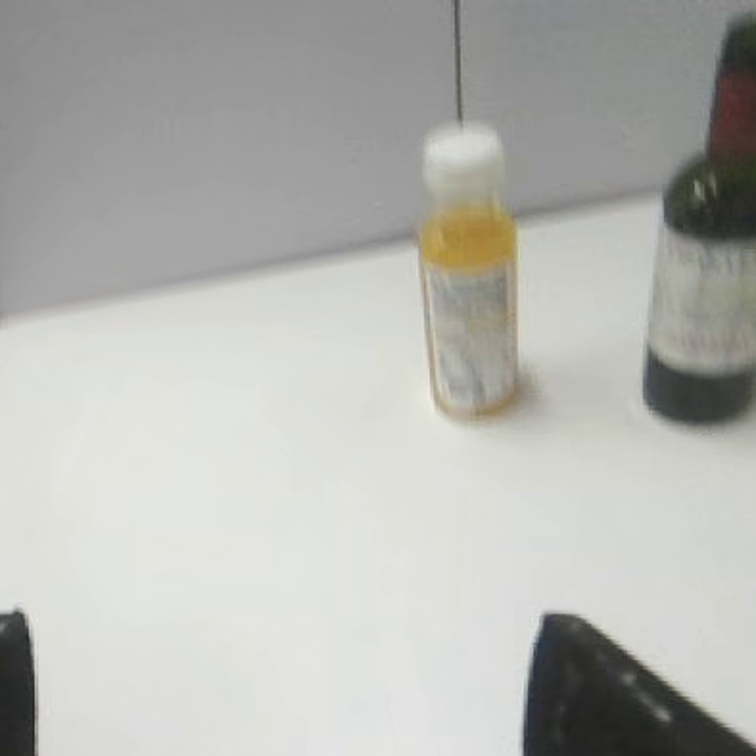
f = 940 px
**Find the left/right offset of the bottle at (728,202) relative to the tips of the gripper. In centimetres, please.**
19.0 centimetres right

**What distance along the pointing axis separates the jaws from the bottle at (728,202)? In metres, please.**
0.302 metres

